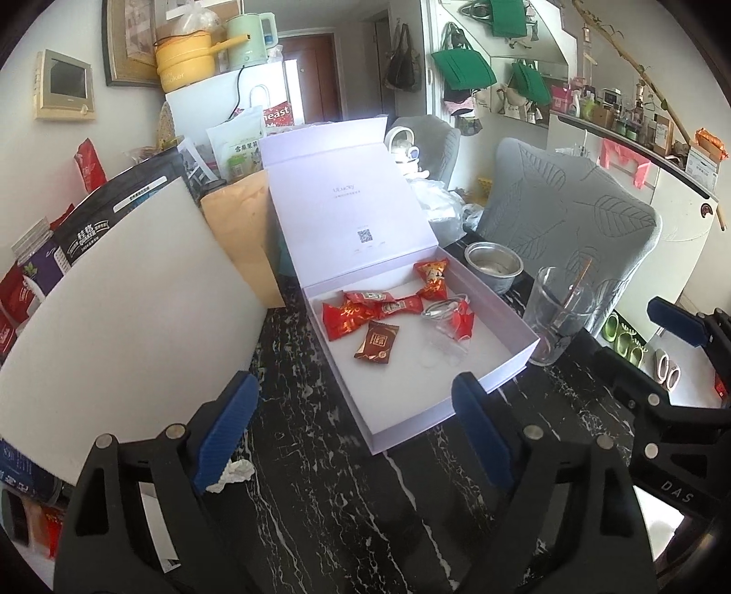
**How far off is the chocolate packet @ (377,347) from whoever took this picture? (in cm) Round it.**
35 cm

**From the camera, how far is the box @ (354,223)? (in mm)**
410 mm

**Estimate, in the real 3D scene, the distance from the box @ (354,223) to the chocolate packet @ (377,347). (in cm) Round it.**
18 cm

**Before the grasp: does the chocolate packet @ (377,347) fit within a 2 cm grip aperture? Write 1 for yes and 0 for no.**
0

